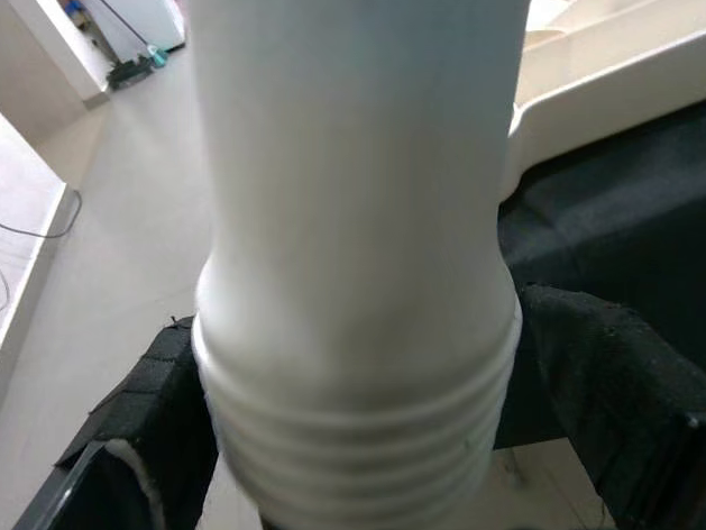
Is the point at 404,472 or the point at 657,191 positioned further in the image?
the point at 657,191

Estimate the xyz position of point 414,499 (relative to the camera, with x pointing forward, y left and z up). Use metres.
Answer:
(0.067, -0.009, -0.035)

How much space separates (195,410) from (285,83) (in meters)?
0.052

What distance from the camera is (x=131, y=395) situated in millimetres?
66

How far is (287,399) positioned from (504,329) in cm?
3.4

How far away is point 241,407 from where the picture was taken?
0.063m

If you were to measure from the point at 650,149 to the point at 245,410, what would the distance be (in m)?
0.215

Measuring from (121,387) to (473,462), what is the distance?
58 millimetres

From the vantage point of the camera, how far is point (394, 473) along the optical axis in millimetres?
61

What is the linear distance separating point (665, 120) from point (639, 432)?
0.204 meters

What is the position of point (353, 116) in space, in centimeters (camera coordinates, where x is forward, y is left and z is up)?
(4.9, 0.0, 1.6)

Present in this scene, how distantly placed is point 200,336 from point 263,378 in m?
0.015

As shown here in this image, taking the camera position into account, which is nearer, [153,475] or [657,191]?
[153,475]

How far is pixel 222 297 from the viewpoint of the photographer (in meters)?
0.063

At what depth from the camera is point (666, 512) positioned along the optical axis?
0.061 m

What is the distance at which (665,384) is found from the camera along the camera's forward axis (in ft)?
0.200

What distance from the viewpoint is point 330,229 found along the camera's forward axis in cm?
5.4

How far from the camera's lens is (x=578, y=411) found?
7.6 centimetres

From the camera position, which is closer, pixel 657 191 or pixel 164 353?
pixel 164 353

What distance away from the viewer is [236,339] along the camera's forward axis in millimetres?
62

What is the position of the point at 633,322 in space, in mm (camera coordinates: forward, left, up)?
(74, -46, -10)
